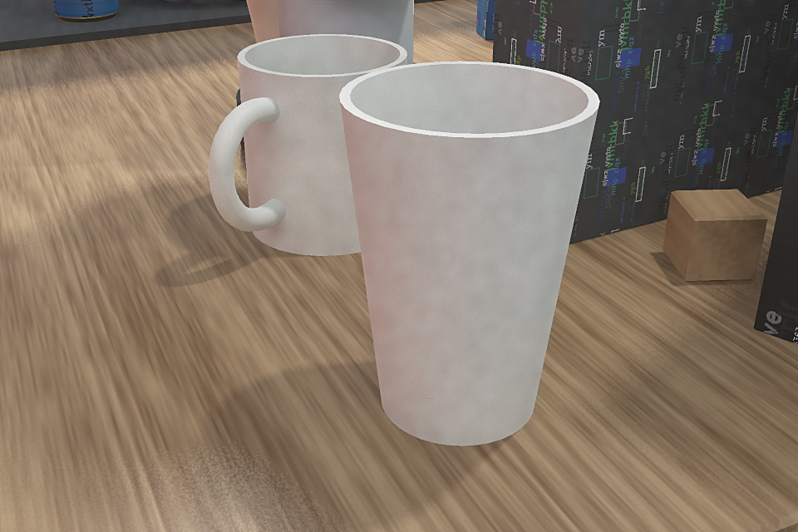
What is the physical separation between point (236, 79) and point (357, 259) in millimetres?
301

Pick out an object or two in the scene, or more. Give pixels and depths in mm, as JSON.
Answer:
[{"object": "mug", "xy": [295, 141], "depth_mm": 384}, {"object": "cup", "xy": [464, 234], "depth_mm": 247}]

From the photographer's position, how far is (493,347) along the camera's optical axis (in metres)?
0.269

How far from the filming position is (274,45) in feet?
1.395

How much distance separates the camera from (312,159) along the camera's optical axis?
1.268 ft

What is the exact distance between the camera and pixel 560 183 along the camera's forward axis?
9.78 inches

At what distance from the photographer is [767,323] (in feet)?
1.136

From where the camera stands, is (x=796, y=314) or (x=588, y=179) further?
(x=588, y=179)

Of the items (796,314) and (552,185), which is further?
(796,314)

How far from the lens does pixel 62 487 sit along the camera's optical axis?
271 mm

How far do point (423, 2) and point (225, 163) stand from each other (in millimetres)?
583

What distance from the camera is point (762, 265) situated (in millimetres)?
399

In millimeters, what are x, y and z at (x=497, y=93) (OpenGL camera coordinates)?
(31, 55, -295)

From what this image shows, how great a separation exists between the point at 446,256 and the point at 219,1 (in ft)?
2.211

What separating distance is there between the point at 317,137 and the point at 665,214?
0.568ft

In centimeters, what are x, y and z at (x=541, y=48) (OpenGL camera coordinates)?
(6.1, 9.3, -39.6)

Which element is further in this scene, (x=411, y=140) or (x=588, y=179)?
(x=588, y=179)

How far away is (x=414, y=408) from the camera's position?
28.6 cm
